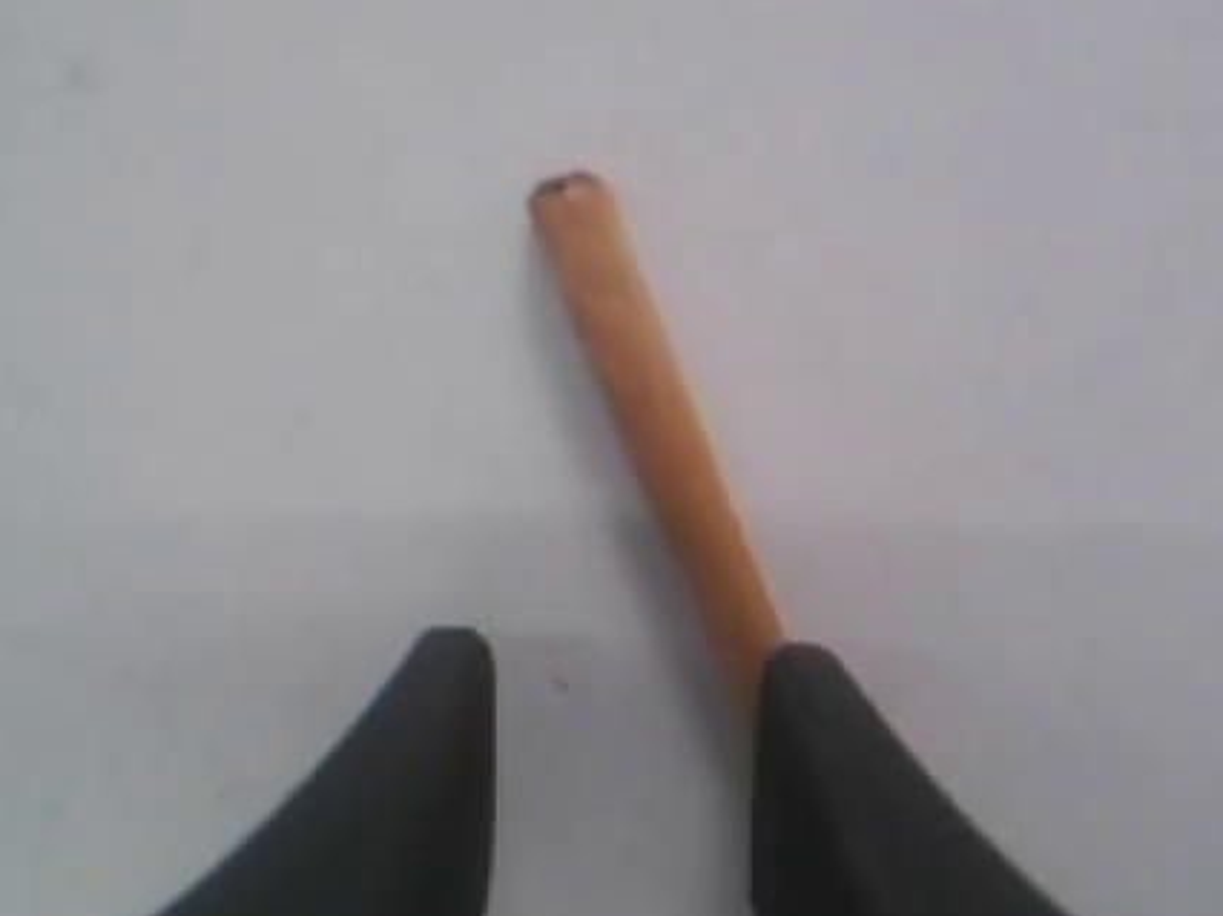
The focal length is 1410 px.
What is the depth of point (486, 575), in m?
0.132
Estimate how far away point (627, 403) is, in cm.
12.7
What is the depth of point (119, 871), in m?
0.137
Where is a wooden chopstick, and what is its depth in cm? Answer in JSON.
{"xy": [644, 400], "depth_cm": 12.7}
